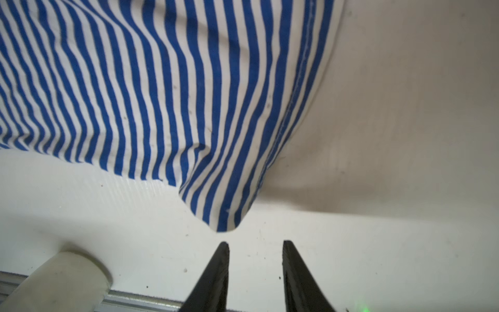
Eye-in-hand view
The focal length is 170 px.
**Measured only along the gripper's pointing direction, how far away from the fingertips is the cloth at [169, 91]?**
~3.6 centimetres.

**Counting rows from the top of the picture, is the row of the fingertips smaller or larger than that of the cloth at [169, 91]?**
Larger.

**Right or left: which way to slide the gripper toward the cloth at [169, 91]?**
Left.

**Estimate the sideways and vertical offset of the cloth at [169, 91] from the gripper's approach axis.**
Left 4.6 centimetres, up 7.4 centimetres.

